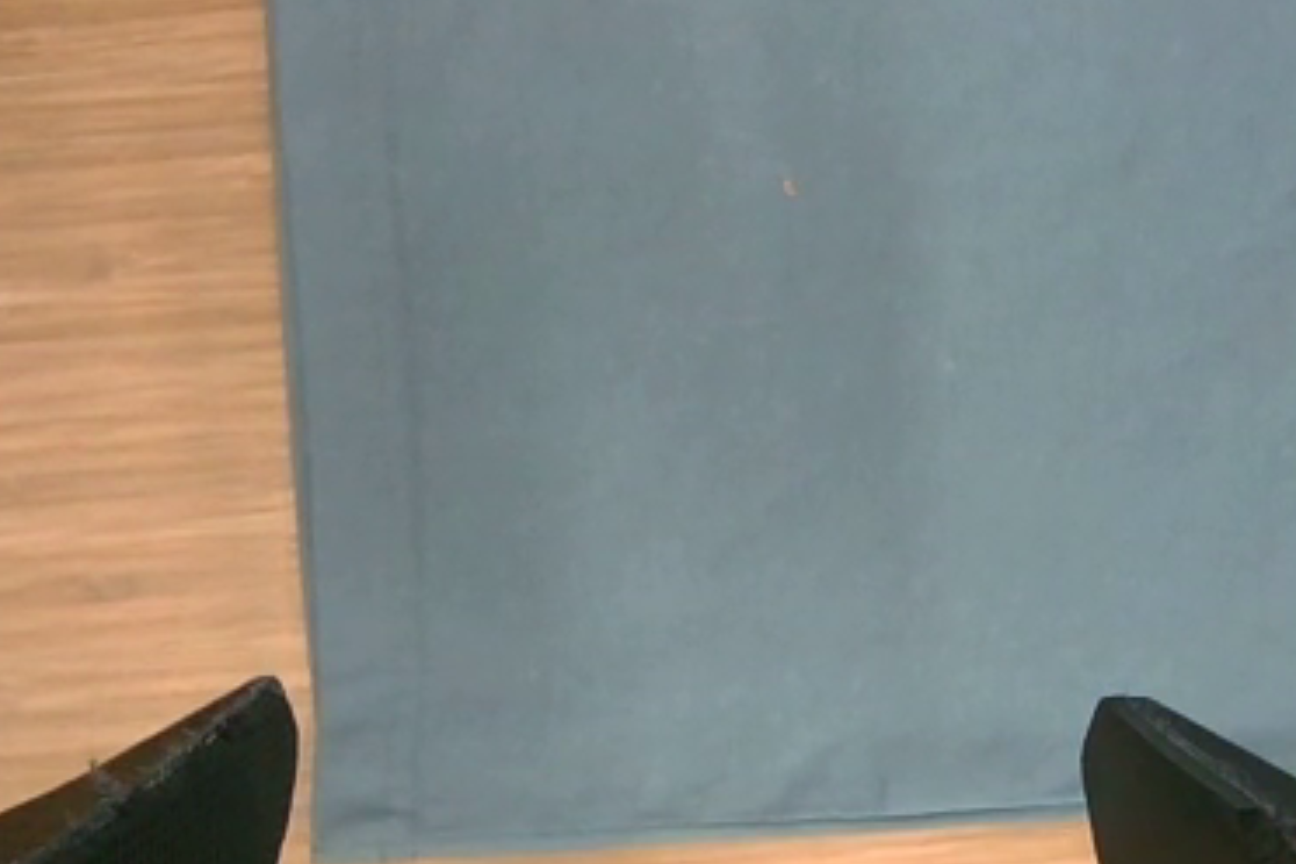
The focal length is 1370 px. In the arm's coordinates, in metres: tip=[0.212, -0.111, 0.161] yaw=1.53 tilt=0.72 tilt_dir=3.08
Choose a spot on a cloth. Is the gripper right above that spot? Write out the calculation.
Cloth: at (973, 228)
Where the gripper would land: (693, 529)
Offset right in the picture ≈ 0.058 m
Offset up in the picture ≈ 0.063 m
Picture right, in the arm's axes = (cos(yaw), sin(yaw)) = (cos(1.53), sin(1.53)) = (0.041, 0.999)
Picture up, in the arm's axes = (-sin(yaw), cos(yaw)) = (-0.999, 0.041)
Move = offset right × picture right + offset up × picture up = 0.058 × (0.041, 0.999) + 0.063 × (-0.999, 0.041) = (-0.061, 0.061) m
Target = tip + move = (0.212, -0.111) + (-0.061, 0.061) = (0.151, -0.050) m
Distance to move = √((-0.061)² + 0.061²) = 0.086 m
Lined up (within 0.02 m)? 0.086 ≥ 0.02, so no
